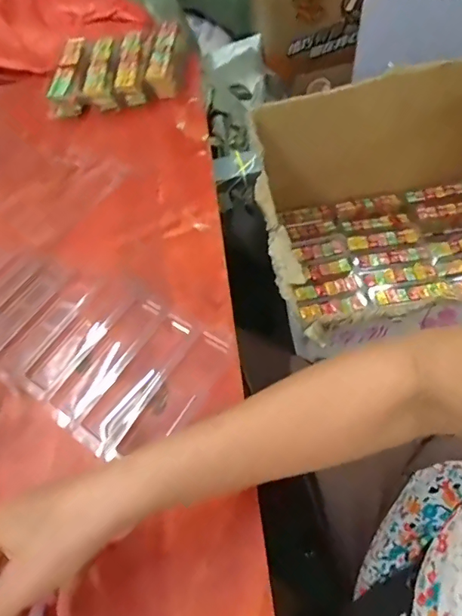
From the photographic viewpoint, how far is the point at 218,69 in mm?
1041

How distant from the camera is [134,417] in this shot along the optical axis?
0.376 m

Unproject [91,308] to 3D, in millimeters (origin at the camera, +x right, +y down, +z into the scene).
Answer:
(-137, 0, 434)

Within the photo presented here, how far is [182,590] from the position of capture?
314 mm

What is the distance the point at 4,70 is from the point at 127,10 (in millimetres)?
245

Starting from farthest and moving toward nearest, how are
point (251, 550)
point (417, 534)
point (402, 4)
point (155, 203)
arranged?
point (402, 4), point (155, 203), point (417, 534), point (251, 550)

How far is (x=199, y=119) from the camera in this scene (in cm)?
56.2

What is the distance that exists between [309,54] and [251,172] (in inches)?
26.15

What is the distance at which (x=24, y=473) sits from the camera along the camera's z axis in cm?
36.4

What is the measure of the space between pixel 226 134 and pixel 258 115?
0.678ft

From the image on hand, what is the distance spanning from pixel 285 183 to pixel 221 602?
621mm

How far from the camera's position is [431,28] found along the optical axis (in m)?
0.810

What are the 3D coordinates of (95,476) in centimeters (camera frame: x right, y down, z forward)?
(-8.3, 10.3, 27.1)

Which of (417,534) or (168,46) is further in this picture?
(168,46)

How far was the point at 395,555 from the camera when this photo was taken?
35.4cm

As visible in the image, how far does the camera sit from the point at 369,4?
0.799 metres

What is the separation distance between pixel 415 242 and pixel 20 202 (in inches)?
24.52

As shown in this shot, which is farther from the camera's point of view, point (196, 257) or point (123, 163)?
point (123, 163)

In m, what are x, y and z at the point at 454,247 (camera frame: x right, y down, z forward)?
(0.395, -0.108, 0.783)

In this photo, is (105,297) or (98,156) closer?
(105,297)

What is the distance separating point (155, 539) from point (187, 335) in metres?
0.166

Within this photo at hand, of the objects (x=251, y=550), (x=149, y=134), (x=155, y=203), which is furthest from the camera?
(x=149, y=134)

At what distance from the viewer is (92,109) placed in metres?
0.575
